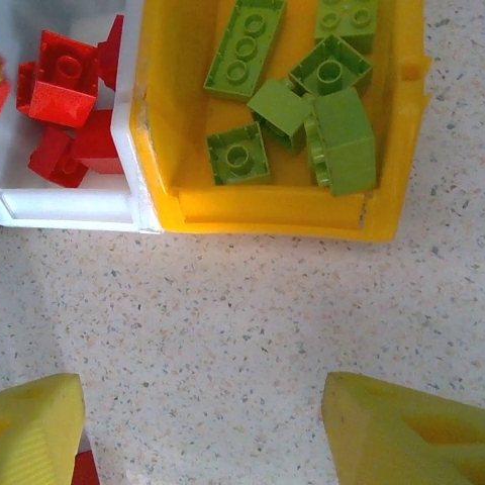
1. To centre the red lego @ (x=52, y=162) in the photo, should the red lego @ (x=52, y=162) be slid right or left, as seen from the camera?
right
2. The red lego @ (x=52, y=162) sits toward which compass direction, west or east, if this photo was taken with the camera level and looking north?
west
